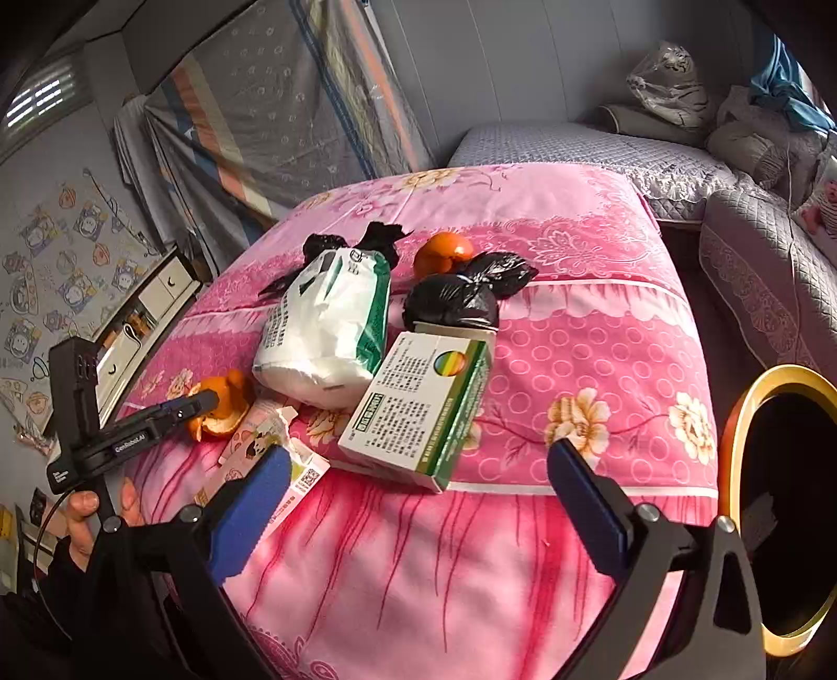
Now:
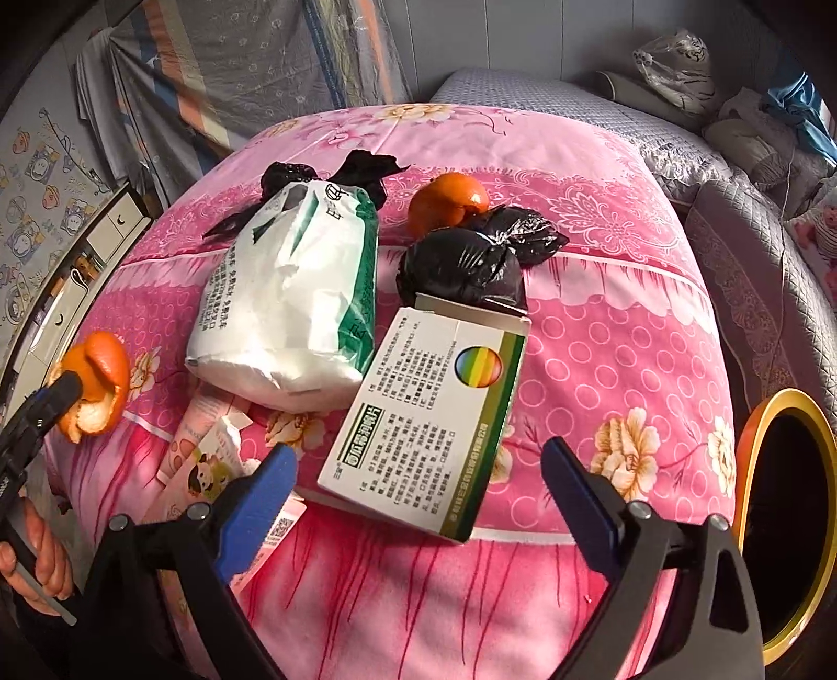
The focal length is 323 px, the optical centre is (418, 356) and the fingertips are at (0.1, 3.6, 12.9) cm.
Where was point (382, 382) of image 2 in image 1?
[385, 379]
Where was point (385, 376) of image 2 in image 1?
[388, 375]
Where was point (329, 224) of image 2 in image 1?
[351, 278]
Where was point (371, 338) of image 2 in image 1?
[379, 351]
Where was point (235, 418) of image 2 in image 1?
[286, 412]
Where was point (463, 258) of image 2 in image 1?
[443, 293]
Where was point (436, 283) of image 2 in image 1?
[425, 313]
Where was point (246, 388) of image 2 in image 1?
[295, 388]
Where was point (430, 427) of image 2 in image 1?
[414, 403]
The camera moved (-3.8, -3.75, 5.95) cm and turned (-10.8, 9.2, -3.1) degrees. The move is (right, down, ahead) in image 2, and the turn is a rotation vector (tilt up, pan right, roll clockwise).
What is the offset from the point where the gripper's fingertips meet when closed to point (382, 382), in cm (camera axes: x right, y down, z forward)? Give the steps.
In image 1: (385, 379)
Lens distortion: small
With the camera's turn undone = (385, 379) rotated by (10.8, -9.2, 3.1) degrees = (331, 314)
Parallax in y = 314 - 382 = -68 px
Pixels from centre = 314 - 356 = -42 px
Depth = (focal length * move down - pixels from centre * move ahead) / parallax = (323 * (-3.75) - (-42) * 5.95) / (-68) = (-1211.25 - (-249.9)) / (-68) = -961.35 / (-68) = 14.1 cm
Right of the camera = (x - centre x) * depth / focal length = (382 - 418) * 14.1 / 323 = -1.6 cm
Down from the camera = (y - centre y) * depth / focal length = (382 - 356) * 14.1 / 323 = 1.1 cm
Offset = (right, down, depth) - fingertips = (-1.6, 1.1, 14.1) - (0.1, 3.6, 12.9) = (-1.7, -2.5, 1.2) cm
Between the fingers? no
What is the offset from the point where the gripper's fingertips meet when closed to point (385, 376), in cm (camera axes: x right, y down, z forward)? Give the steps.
In image 1: (388, 375)
Lens distortion: small
With the camera's turn undone = (388, 375) rotated by (10.8, -9.2, 3.1) degrees = (335, 310)
Parallax in y = 310 - 376 = -66 px
Pixels from centre = 310 - 356 = -46 px
Depth = (focal length * move down - pixels from centre * move ahead) / parallax = (323 * (-3.75) - (-46) * 5.95) / (-66) = (-1211.25 - (-273.7)) / (-66) = -937.55 / (-66) = 14.2 cm
Right of the camera = (x - centre x) * depth / focal length = (385 - 418) * 14.2 / 323 = -1.5 cm
Down from the camera = (y - centre y) * depth / focal length = (376 - 356) * 14.2 / 323 = 0.9 cm
Offset = (right, down, depth) - fingertips = (-1.5, 0.9, 14.2) - (0.1, 3.6, 12.9) = (-1.6, -2.7, 1.3) cm
Between the fingers? no
